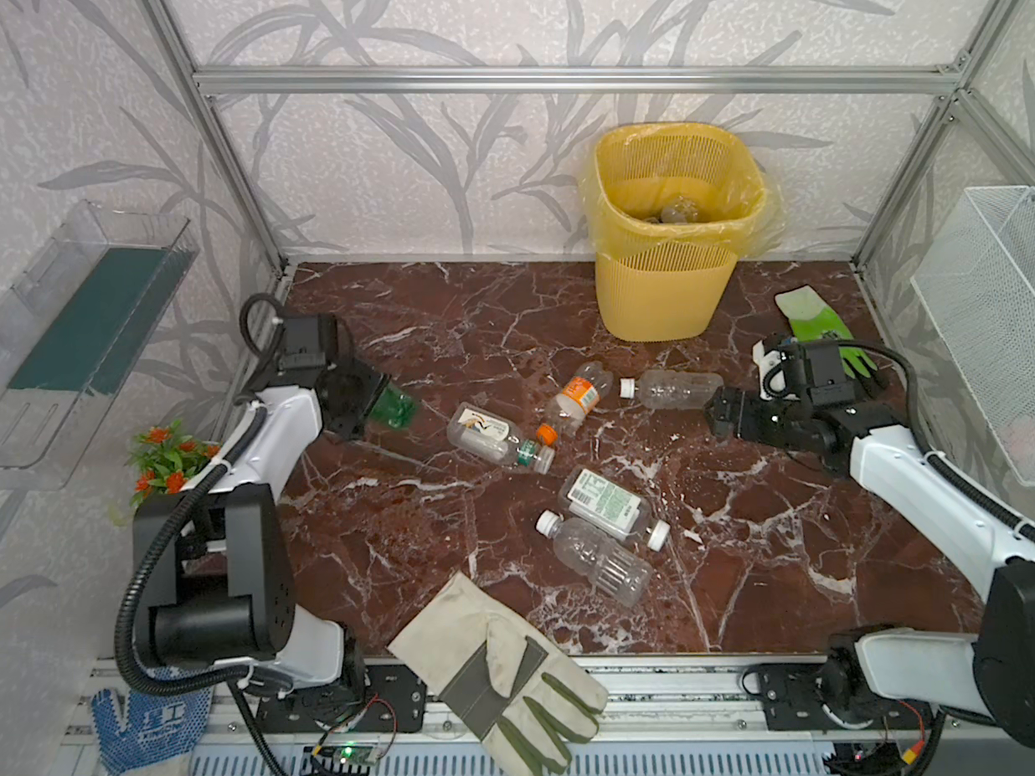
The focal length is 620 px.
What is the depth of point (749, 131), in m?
1.072
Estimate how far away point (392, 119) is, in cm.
104.5
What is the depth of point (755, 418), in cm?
79.4
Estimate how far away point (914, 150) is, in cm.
107.9
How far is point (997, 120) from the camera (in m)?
0.916
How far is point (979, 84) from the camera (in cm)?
95.7
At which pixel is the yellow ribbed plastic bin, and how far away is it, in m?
(678, 208), 1.081 m
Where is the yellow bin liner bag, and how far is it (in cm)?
(645, 182), 109.7 cm
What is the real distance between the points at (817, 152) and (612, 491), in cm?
71.1
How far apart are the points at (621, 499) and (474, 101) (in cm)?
67.4
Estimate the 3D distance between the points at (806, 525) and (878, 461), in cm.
36.5
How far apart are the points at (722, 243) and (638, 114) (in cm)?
30.2
